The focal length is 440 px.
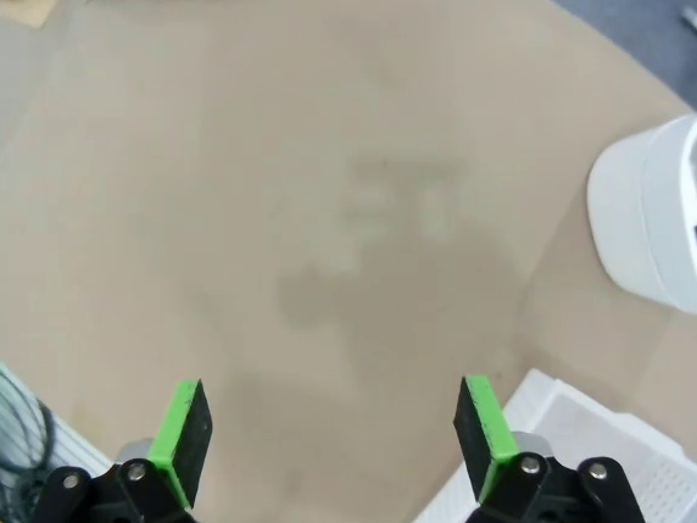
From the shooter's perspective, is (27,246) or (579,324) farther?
(27,246)

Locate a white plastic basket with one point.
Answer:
(559,449)

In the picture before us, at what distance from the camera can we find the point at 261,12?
334 millimetres

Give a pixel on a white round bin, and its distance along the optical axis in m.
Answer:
(670, 223), 0.208 m

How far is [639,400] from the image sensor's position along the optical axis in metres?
0.33

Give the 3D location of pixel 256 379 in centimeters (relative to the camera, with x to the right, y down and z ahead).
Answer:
(-7.8, 10.0, 36.0)

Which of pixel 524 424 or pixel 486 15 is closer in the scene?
pixel 524 424

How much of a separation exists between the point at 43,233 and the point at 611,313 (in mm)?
535

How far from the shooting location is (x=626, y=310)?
32.8 centimetres

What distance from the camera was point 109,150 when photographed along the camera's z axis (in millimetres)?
356

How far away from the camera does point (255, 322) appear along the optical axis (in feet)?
1.17

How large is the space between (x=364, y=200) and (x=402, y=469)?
232 mm

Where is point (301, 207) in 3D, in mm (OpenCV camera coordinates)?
(-37, -42, 345)

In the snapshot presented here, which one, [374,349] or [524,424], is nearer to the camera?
[524,424]

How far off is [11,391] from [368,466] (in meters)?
0.60

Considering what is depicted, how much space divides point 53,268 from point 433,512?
16.66 inches

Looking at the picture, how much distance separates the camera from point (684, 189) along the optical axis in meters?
0.19

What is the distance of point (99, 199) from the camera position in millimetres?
361

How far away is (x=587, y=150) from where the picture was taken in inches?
12.63
